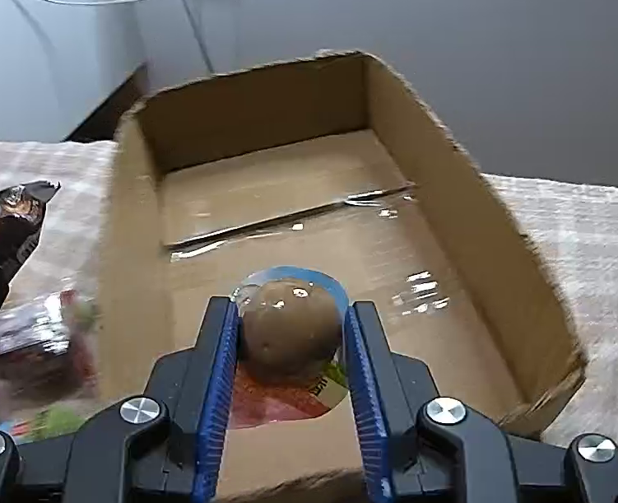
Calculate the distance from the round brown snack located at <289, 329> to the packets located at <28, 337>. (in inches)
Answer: 6.6 in
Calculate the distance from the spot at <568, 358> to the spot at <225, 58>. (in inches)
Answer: 27.9 in
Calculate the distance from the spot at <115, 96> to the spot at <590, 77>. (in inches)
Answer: 29.6 in
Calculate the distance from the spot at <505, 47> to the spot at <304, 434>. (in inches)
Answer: 22.9 in
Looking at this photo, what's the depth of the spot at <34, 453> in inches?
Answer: 3.0 in
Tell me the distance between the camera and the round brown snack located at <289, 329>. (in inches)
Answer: 4.7 in
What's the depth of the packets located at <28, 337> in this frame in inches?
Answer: 8.7 in
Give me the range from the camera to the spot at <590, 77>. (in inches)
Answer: 22.9 in
